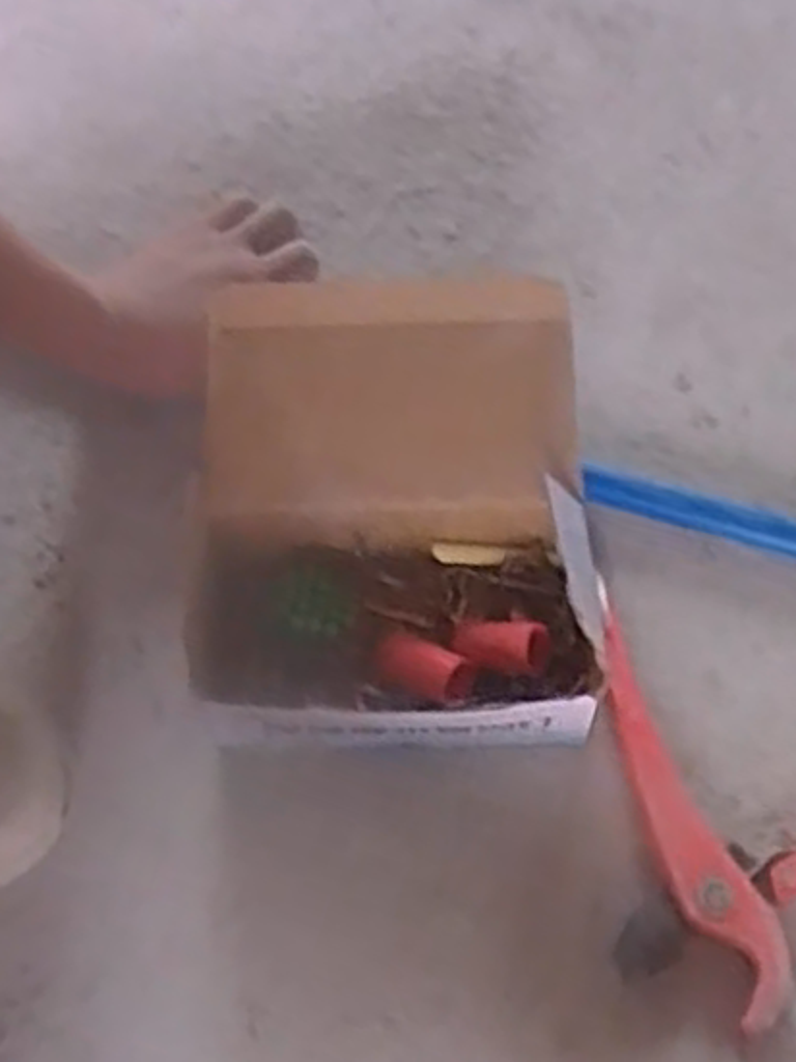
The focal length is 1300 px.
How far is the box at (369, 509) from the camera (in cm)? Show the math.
Endpoints: (395, 279), (395, 746)
Actual span ≈ 23.1 cm
Apparent span = 746 - 279 = 467 px
Distance from the camera = focal length × actual span / apparent span = 1300 × 23.1 / 467 = 64.3 cm
